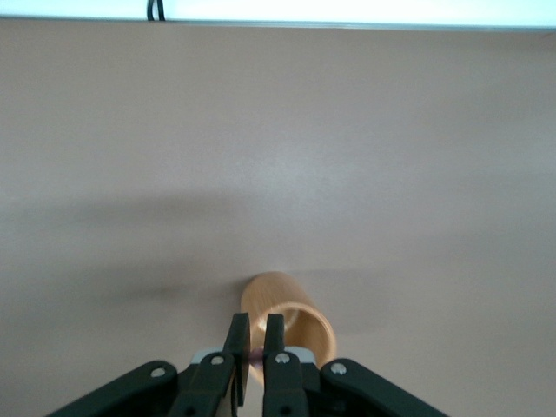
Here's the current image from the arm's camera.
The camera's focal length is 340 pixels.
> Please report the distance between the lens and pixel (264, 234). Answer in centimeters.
41.2 centimetres.
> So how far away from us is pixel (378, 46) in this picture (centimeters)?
That's 42.0 centimetres.
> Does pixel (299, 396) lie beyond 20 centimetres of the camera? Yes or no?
no
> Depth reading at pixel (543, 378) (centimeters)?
That's 47.2 centimetres.
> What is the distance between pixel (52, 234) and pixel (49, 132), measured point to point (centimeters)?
Looks like 11.5 centimetres.
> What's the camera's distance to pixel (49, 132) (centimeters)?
It's roughly 37.3 centimetres from the lens.
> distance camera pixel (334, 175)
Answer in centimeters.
I'd estimate 42.0 centimetres.
